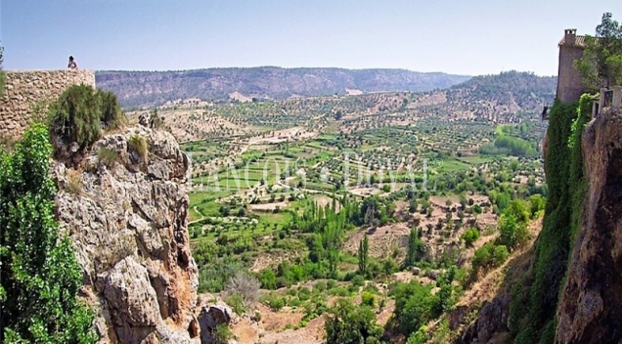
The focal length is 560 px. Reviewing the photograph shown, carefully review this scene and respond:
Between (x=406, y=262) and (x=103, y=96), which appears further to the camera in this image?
(x=406, y=262)

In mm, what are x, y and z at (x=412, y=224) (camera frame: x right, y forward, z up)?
(12033, 66375, -6220)

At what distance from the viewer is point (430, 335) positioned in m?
24.4

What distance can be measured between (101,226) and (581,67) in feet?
51.9

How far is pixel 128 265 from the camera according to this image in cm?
1334

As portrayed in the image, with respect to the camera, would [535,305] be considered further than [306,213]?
No

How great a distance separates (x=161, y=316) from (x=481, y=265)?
1593 centimetres

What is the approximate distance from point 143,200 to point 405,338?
19357mm

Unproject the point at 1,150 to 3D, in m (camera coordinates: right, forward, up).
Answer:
(-5.38, 9.71, 0.38)

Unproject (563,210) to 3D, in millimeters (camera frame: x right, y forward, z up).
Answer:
(7492, 16547, -1145)

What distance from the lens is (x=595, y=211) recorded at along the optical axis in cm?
1170

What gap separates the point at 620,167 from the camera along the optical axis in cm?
1134

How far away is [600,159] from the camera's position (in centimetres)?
1197

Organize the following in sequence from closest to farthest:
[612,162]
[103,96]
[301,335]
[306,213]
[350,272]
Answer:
[612,162] < [103,96] < [301,335] < [350,272] < [306,213]

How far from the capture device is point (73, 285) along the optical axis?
392 inches

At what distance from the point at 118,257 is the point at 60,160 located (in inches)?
104

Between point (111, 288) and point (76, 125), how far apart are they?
3973 millimetres

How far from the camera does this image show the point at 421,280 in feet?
142

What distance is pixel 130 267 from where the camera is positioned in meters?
13.4

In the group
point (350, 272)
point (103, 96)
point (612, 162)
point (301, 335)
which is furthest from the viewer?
point (350, 272)

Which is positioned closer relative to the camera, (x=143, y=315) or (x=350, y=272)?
(x=143, y=315)

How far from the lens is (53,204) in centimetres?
995

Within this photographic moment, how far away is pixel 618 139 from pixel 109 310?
11.6m
